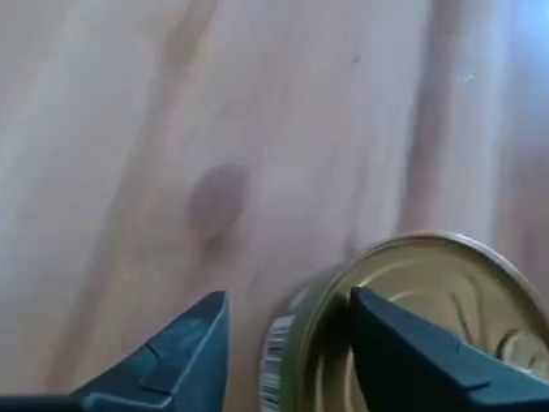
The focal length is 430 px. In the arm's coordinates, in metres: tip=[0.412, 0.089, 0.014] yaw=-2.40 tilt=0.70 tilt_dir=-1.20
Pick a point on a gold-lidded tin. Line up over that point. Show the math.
Gold-lidded tin: pixel (436, 273)
Spot straight below the gripper: (296, 307)
Error right in the picture ≈ 0.036 m
Error up in the picture ≈ 0.009 m
Picture right, in the arm's axes = (cos(yaw), sin(yaw)) = (cos(-2.40), sin(-2.40)) = (-0.737, -0.675)
Picture up, in the arm's axes = (-sin(yaw), cos(yaw)) = (0.675, -0.737)
Move = error right × picture right + error up × picture up = 0.036 × (-0.737, -0.675) + 0.009 × (0.675, -0.737) = (-0.020, -0.031) m
New position = tip + move = (0.412, 0.089) + (-0.020, -0.031) = (0.392, 0.058) m
Distance to move = √((-0.020)² + (-0.031)²) = 0.037 m
Lined up already (within 0.02 m)? 0.037 ≥ 0.02, so no
